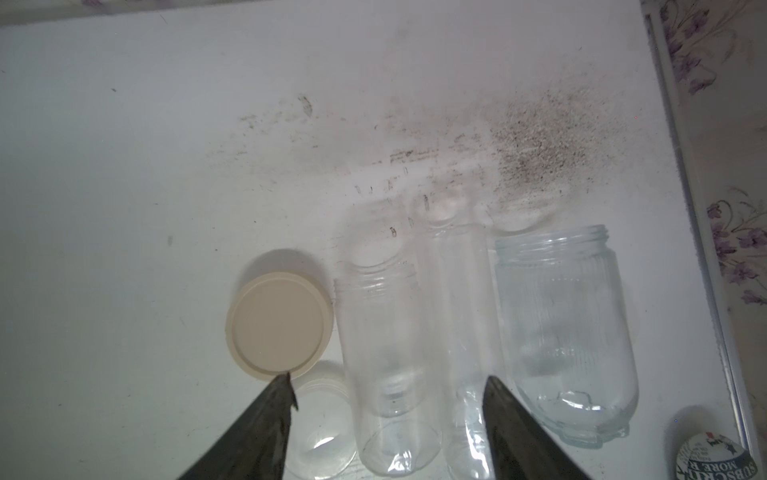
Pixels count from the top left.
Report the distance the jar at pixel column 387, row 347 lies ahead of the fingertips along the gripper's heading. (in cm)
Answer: 10.7 centimetres.
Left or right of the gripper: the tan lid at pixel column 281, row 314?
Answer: Left.
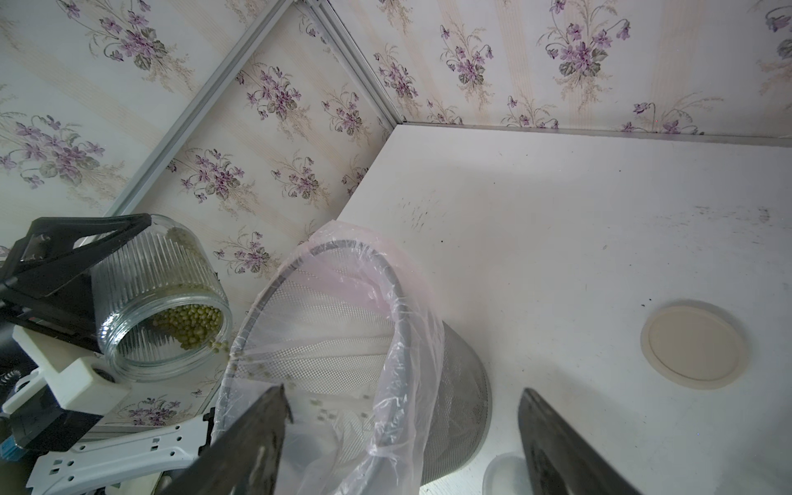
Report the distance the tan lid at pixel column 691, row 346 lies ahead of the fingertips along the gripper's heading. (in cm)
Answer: 17.1 centimetres.
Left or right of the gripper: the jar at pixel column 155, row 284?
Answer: Left.
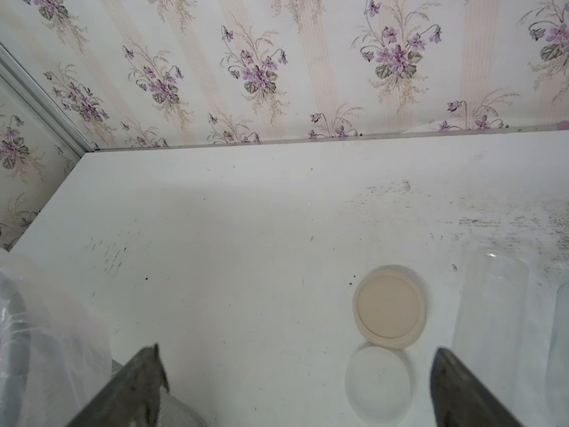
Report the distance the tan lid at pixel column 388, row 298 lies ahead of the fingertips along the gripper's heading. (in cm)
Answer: 23.5 centimetres.
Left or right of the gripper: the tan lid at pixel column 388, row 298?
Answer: Right.
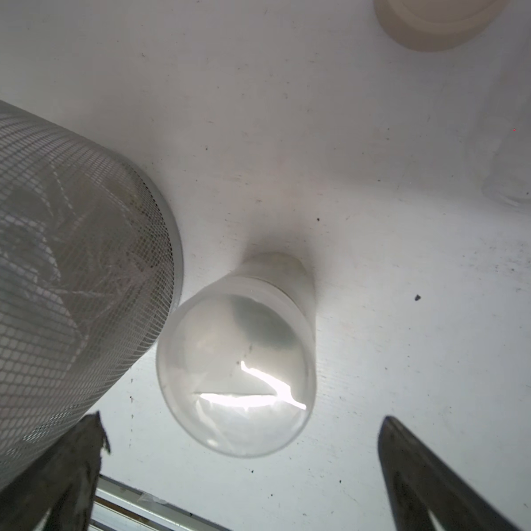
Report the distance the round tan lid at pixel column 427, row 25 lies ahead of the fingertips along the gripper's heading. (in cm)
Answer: 15.9 centimetres.
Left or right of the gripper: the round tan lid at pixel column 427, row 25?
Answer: Right.
